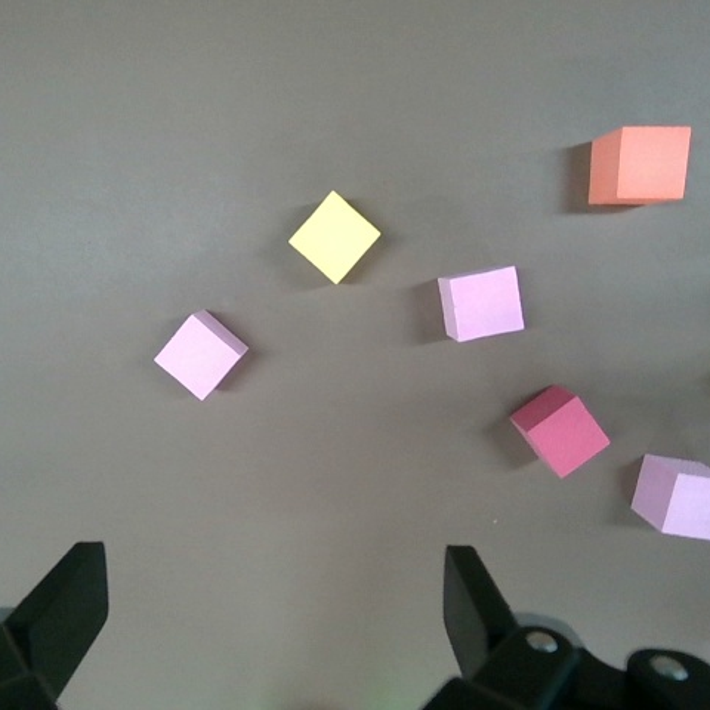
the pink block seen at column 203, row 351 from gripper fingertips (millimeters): 404
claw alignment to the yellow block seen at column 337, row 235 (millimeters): 35 to the right, then 145 up
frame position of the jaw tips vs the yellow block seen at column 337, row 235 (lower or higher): lower
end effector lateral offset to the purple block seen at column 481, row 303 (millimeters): 169 to the right
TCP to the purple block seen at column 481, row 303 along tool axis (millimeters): 381
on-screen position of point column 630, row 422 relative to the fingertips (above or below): above
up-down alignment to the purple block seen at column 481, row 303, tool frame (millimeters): 83 up
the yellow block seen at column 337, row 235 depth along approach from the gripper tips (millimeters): 379
